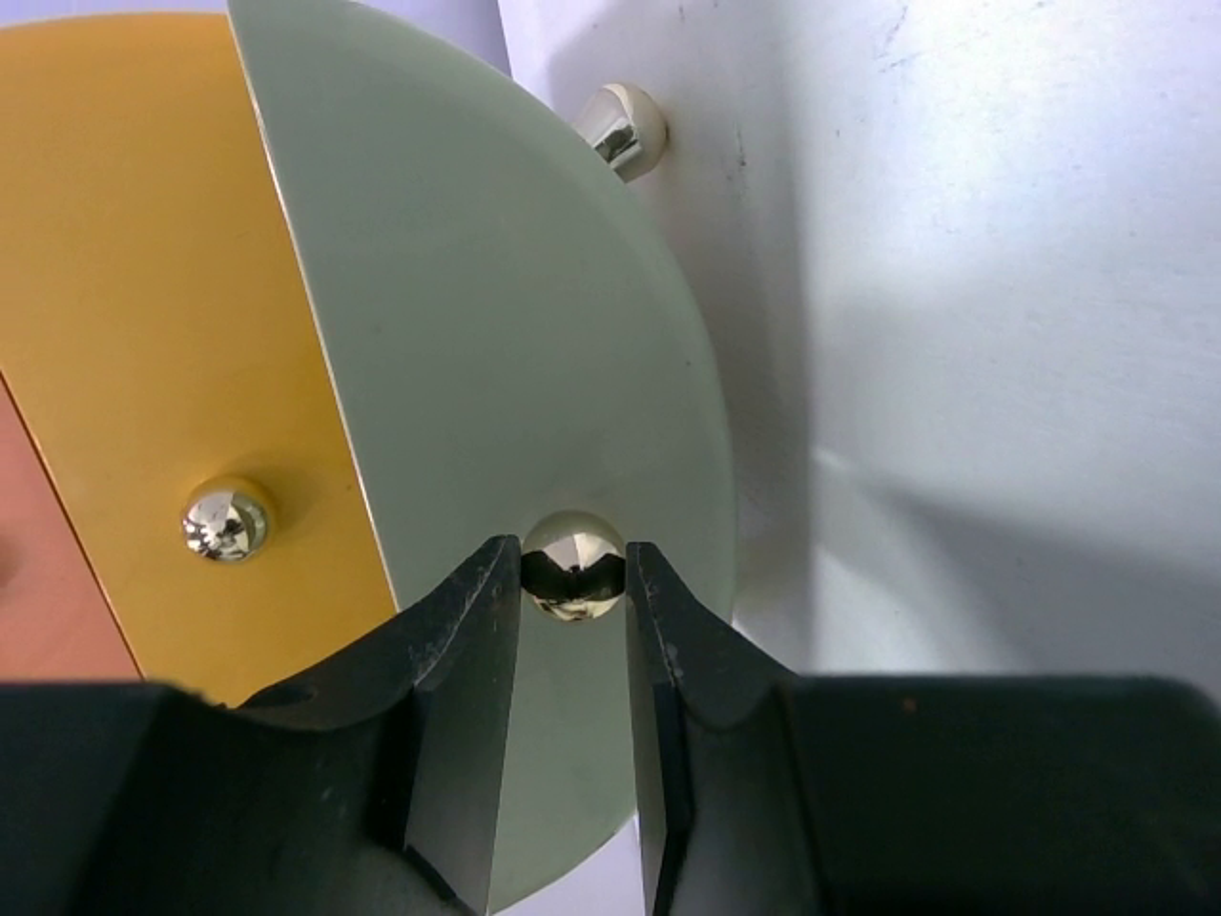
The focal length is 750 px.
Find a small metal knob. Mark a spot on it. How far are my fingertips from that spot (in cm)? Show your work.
Where the fingertips would meet: pixel (575, 554), depth: about 14.9 cm
Small metal knob: pixel (226, 520), depth: about 18.6 cm
Ahead = object depth - fingertip depth = 18.6 - 14.9 = 3.7 cm
Right of the fingertips: about -8.9 cm
Down from the fingertips: about -0.4 cm
Total distance = sqrt(ahead^2 + right^2 + down^2) = sqrt(3.7^2 + (-8.9)^2 + (-0.4)^2) = 9.6 cm
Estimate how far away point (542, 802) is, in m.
0.178
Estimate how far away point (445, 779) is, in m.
0.079
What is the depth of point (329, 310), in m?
0.134
